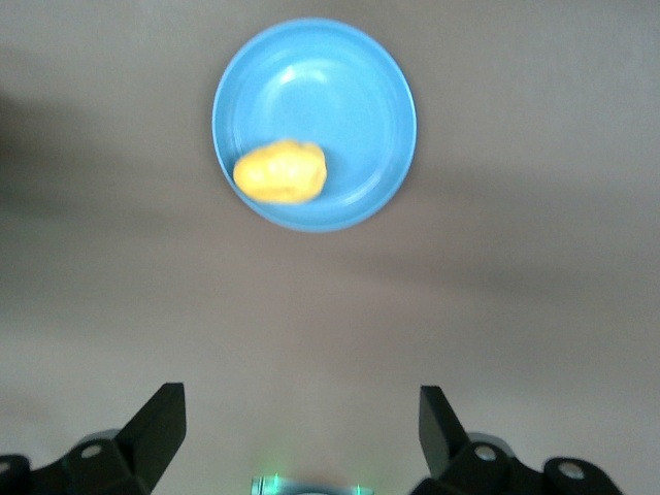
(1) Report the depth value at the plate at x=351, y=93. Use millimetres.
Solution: 392 millimetres
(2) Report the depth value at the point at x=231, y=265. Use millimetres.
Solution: 473 millimetres
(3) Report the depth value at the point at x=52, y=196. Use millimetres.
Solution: 442 millimetres
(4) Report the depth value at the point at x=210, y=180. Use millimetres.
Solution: 433 millimetres
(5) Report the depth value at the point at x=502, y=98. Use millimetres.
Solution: 397 millimetres
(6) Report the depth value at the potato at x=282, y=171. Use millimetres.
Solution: 371 millimetres
